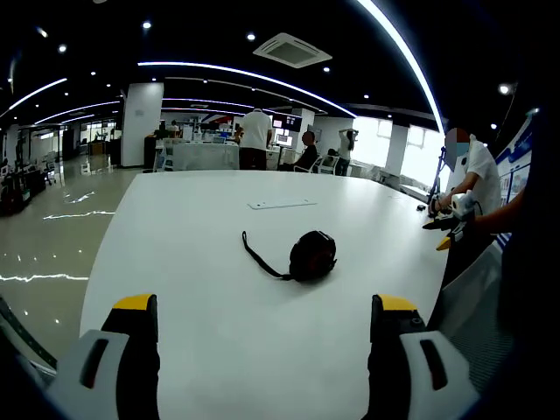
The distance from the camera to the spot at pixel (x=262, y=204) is 70.3 cm.
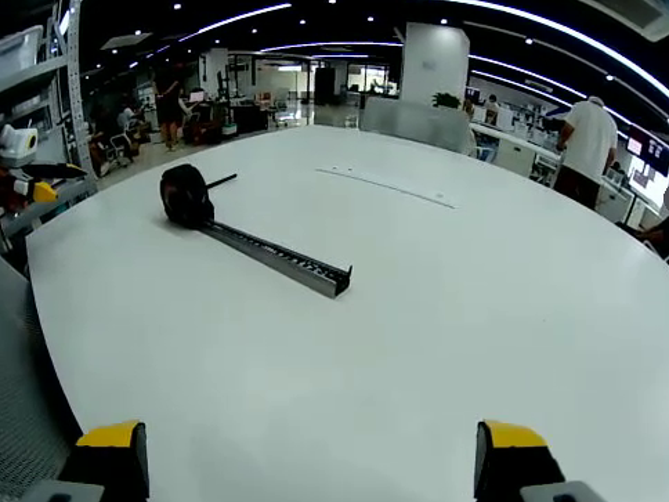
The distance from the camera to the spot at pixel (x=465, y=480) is 12.9 cm.
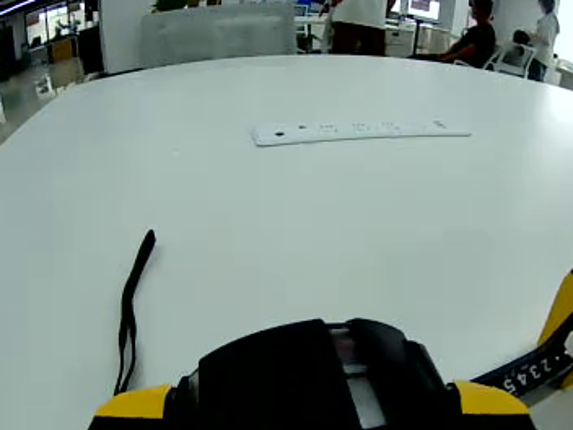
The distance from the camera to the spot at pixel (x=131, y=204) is 27.4 cm.
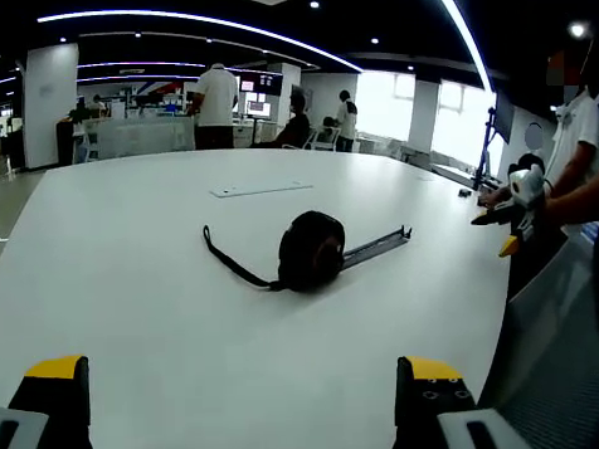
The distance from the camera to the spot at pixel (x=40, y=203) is 43.2 cm.
